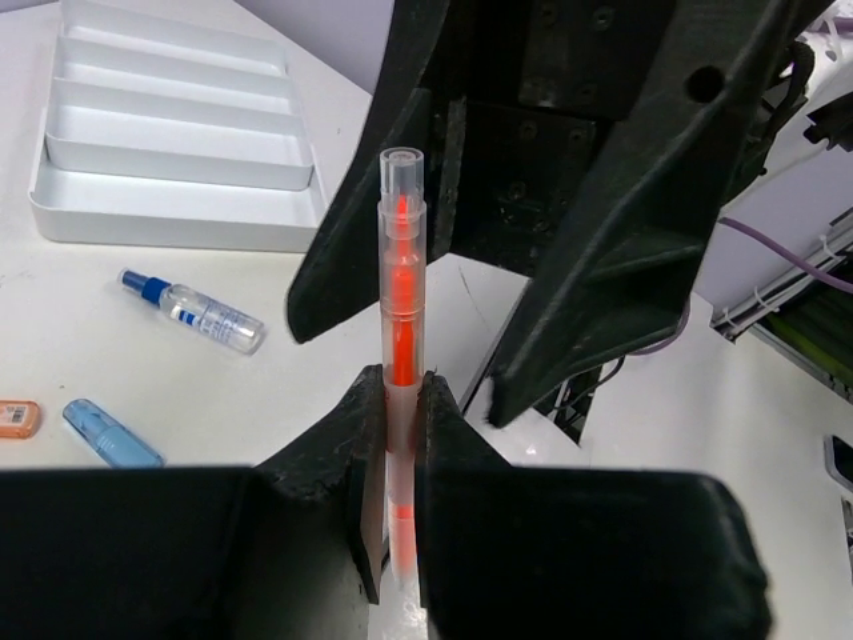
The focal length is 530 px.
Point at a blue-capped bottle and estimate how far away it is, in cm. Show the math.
Position in the image: (181, 303)
Endpoints: (120, 275), (261, 341)
Span in the image = sqrt((261 - 120)**2 + (341 - 275)**2) = 156 px
Physical span ~ 13.5 cm
Depth = focal length * physical span / span in the image = 530 * 13.5 / 156 = 45.9 cm
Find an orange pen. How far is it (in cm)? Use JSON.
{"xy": [401, 166], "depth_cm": 10.1}
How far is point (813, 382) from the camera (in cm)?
84.9
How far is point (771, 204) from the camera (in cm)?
71.4
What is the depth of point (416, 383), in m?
0.123
